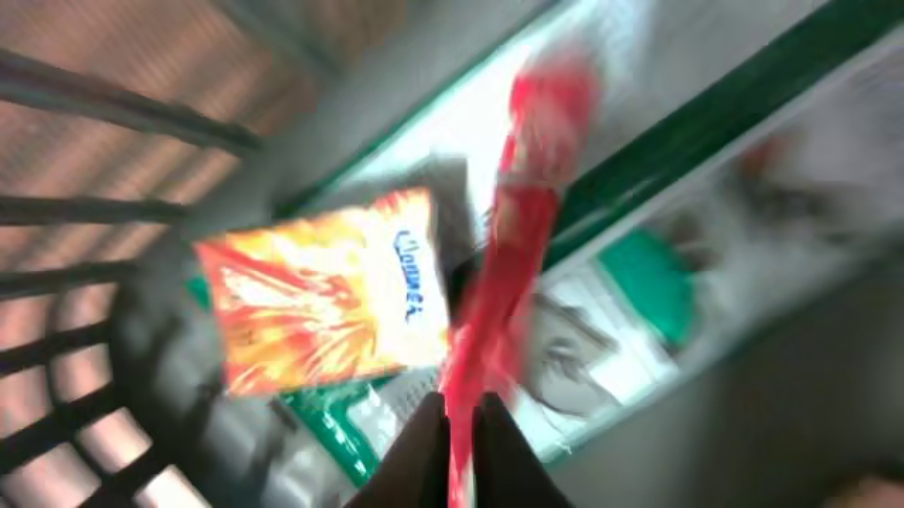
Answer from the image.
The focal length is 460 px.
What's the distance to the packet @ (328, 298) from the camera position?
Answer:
Roughly 137mm from the viewpoint.
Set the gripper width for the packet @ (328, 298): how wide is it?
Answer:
I'd put it at 68mm.
